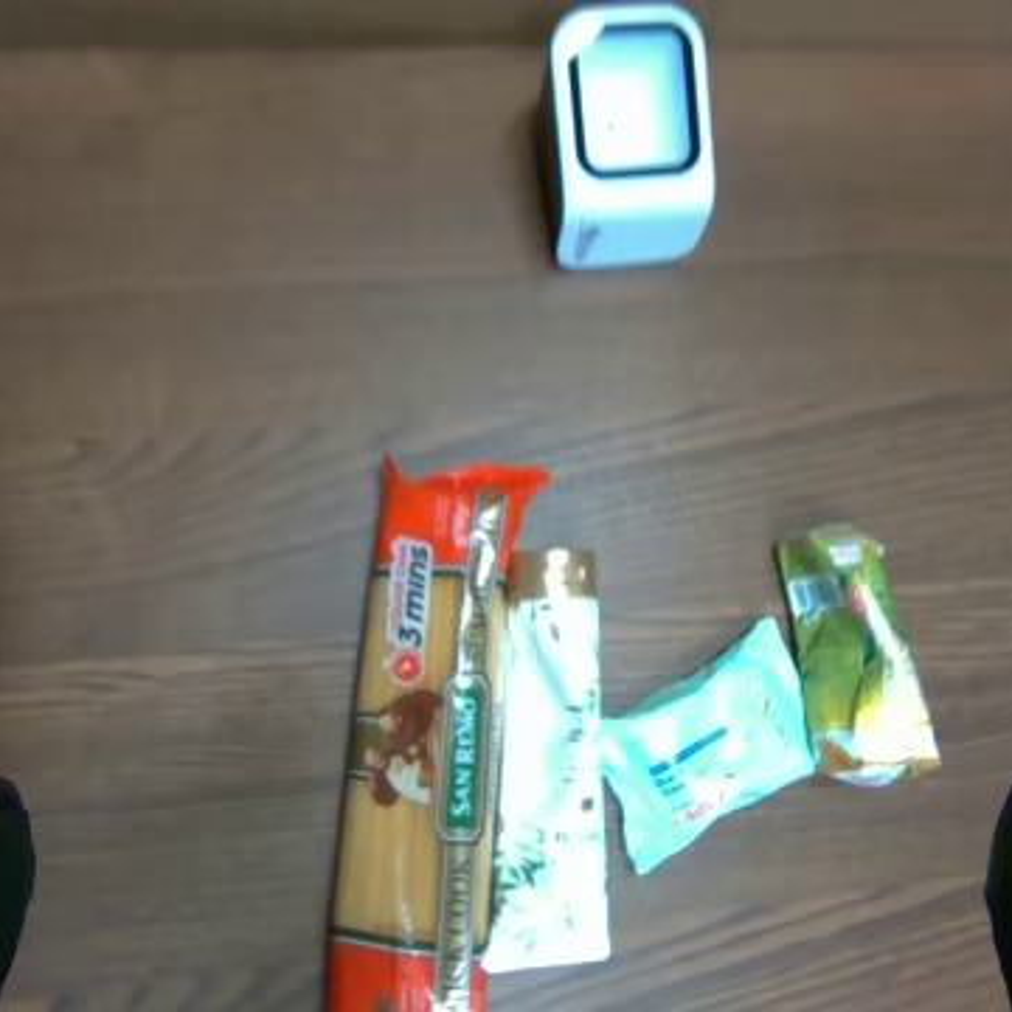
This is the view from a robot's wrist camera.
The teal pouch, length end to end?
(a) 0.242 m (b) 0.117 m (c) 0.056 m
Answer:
(b)
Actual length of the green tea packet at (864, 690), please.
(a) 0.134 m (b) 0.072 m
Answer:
(a)
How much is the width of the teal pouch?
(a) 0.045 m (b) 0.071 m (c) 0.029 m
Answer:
(b)
